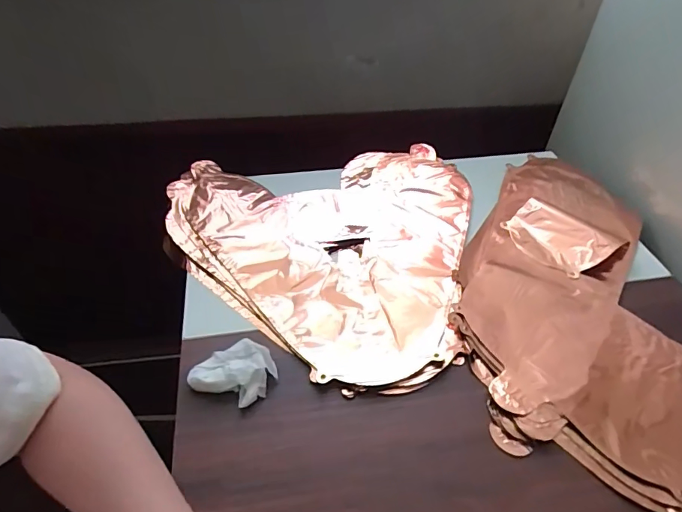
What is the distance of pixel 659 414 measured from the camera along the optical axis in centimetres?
40.9

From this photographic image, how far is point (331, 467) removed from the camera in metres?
0.37

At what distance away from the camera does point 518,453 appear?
0.38 m

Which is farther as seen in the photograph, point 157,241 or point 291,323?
point 157,241

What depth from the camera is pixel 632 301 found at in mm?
515

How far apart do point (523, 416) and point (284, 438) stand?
212 millimetres

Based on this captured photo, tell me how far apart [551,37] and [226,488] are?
1.17 meters

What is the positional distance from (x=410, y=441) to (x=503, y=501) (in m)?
0.08

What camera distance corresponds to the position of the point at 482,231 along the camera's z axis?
1.941 ft

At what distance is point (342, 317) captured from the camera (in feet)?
1.56

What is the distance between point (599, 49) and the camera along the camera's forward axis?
81.0 centimetres

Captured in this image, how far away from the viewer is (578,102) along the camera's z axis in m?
0.87

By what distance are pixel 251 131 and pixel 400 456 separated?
69.0 cm

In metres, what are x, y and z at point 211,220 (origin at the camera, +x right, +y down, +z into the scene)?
(-0.167, -0.046, 0.576)

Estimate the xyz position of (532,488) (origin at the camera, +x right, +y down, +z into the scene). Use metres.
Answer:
(0.156, 0.190, 0.365)

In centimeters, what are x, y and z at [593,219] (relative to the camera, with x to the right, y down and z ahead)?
(34.6, -5.0, 61.3)

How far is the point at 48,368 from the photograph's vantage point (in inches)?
12.58

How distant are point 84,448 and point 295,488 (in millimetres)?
160

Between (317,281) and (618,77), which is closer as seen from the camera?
(317,281)

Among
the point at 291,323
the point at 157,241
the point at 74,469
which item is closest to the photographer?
the point at 74,469

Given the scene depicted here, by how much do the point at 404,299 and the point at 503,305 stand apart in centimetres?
11.1

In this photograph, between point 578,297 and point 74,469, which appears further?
point 578,297

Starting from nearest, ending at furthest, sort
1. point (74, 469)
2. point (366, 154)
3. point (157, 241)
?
point (74, 469), point (366, 154), point (157, 241)
